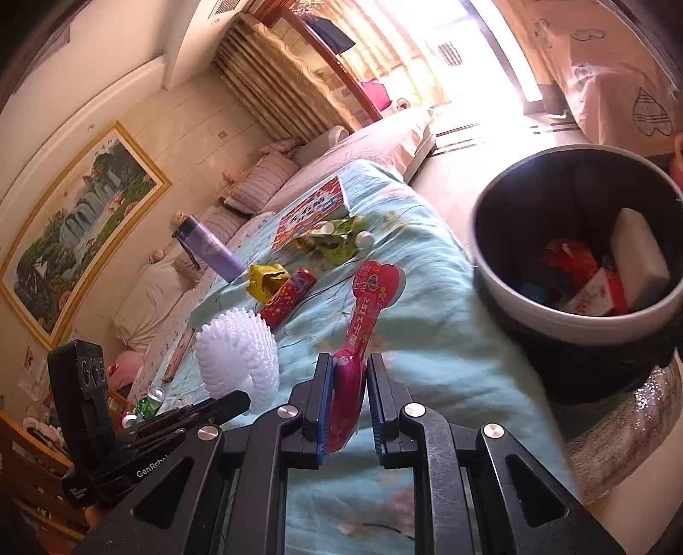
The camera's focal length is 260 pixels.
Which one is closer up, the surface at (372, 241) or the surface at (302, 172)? the surface at (372, 241)
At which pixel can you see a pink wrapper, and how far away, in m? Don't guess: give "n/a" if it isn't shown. (363, 333), 0.1m
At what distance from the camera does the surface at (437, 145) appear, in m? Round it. 1.8m
